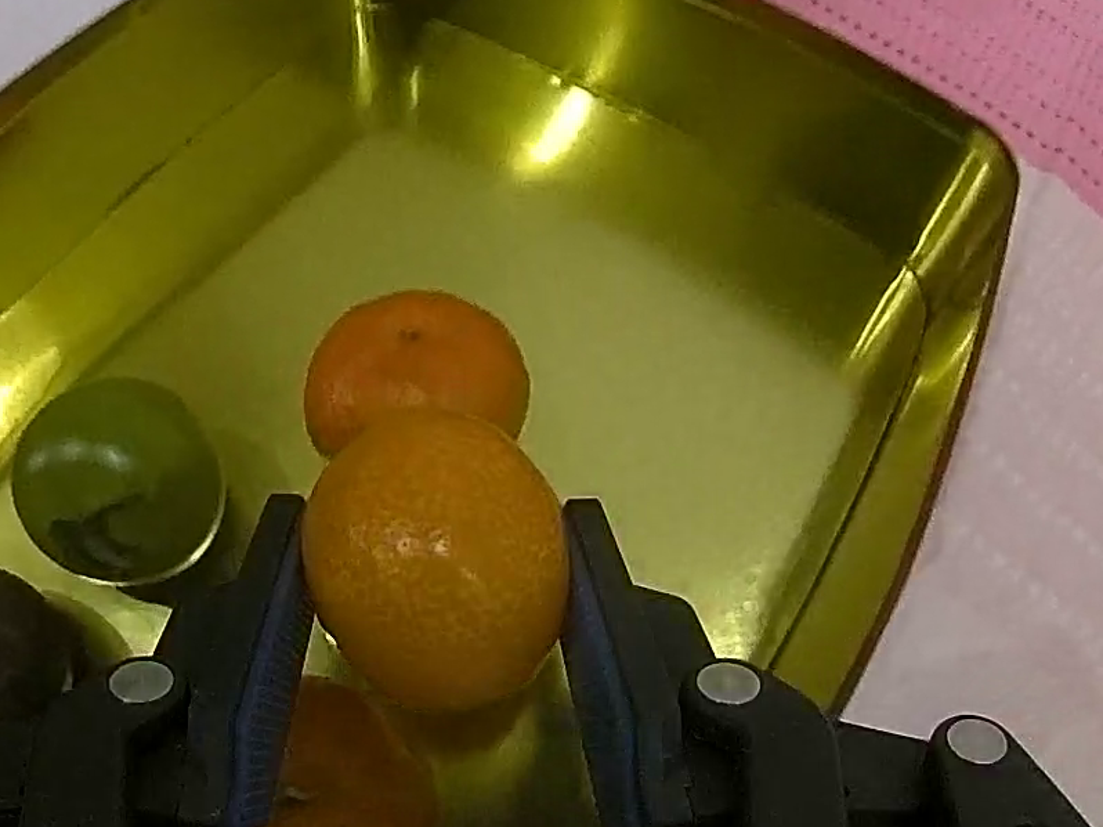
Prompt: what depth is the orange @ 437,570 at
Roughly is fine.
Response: about 99 millimeters

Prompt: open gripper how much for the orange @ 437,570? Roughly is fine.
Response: about 33 millimeters

